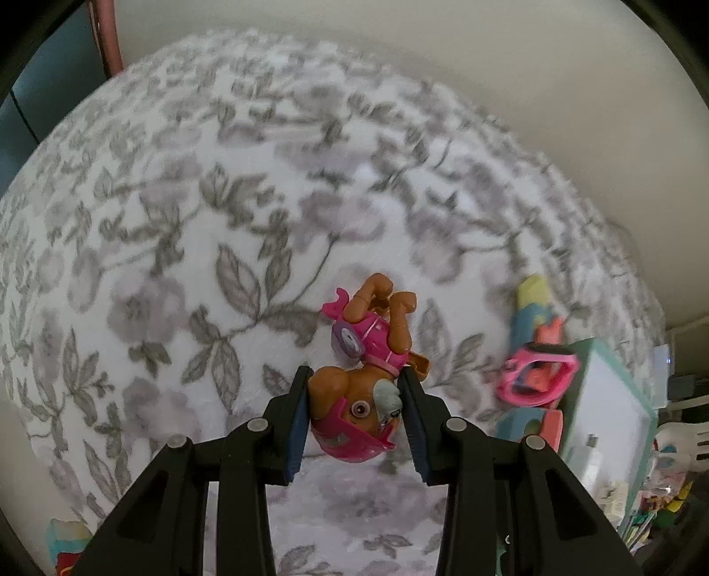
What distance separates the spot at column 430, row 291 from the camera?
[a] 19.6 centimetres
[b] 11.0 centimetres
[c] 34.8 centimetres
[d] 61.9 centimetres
a
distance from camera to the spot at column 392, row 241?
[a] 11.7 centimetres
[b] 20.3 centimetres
b
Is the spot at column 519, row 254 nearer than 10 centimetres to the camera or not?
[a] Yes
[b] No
b
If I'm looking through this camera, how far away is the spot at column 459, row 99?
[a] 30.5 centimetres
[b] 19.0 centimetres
a
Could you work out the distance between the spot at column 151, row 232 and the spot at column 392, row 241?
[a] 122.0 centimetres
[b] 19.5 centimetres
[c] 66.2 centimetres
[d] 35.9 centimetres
b
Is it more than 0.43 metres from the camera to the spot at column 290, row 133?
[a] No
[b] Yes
a
